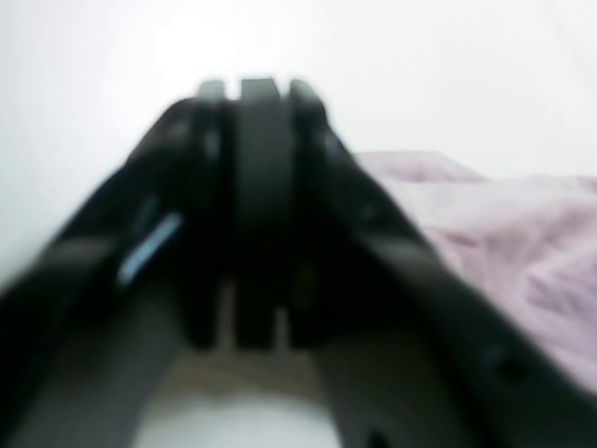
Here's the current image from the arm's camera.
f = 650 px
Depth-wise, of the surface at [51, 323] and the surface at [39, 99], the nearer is the surface at [51, 323].
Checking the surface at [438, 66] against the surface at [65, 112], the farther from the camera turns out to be the surface at [438, 66].
